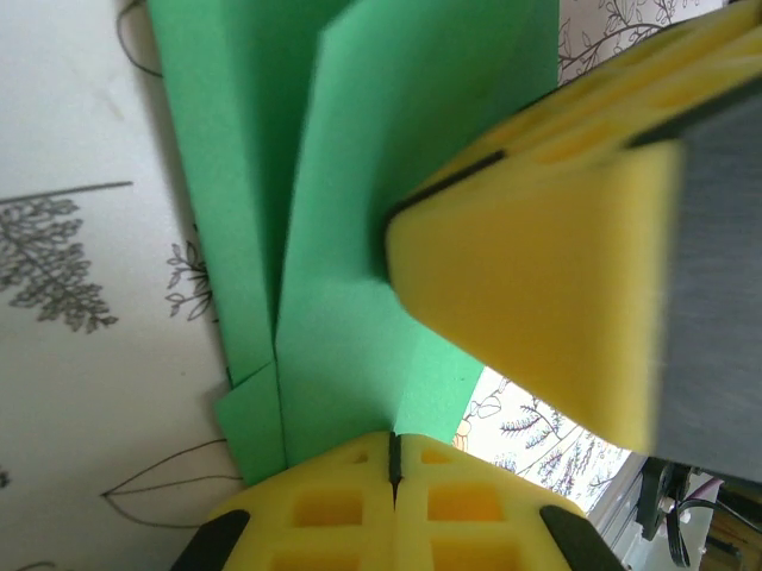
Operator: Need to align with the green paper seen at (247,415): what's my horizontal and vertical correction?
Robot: 2.2cm left, 2.5cm up
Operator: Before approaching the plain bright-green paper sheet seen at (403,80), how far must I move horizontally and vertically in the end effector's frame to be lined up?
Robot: 0.1cm right, 6.9cm up
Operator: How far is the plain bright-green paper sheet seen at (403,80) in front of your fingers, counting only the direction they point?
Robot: about 1.0cm
